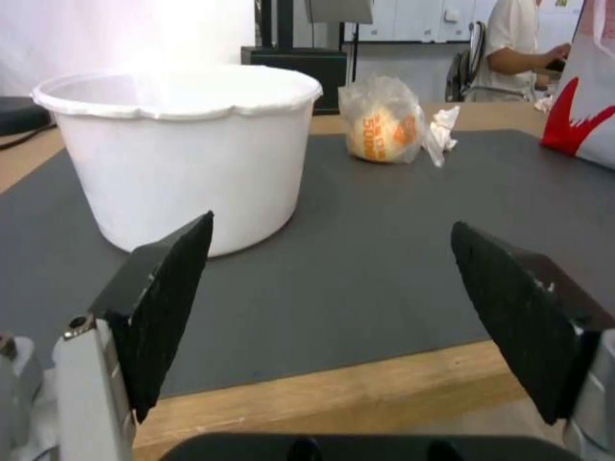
**Question:** how far apart the spot at pixel (351, 418) and the spot at pixel (362, 298)
Give it in mm.
**Answer:** 67 mm

**Question:** how far apart the spot at pixel (279, 137) and the spot at pixel (196, 192)
Give it in mm.
**Answer:** 64 mm

**Question:** how far apart the spot at pixel (424, 193) and the spot at pixel (57, 241)
Give it in mm.
**Answer:** 350 mm

**Question:** Which one is more in the foreground, the spot at pixel (362, 298) or the spot at pixel (435, 256)?
**Answer:** the spot at pixel (362, 298)

**Question:** Compute the depth of the spot at pixel (57, 241) in camera coordinates. Give it in mm.
**Answer:** 249 mm

**Question:** Tell me how far into the scene the spot at pixel (351, 418) sits, measured from the camera. Give it in mm.
**Answer:** 164 mm

**Question:** I'd like to know which is nearer the camera: the spot at pixel (279, 137) or the spot at pixel (424, 193).
**Answer:** the spot at pixel (279, 137)

